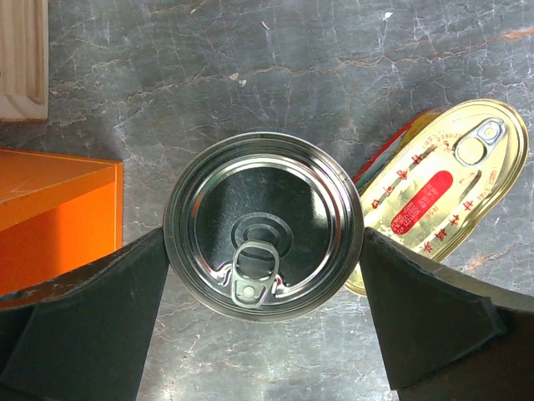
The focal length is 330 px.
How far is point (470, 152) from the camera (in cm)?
19.9
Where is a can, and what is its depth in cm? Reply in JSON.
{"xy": [459, 158], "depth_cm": 20.0}
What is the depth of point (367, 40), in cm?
22.0
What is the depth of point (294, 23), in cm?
21.8
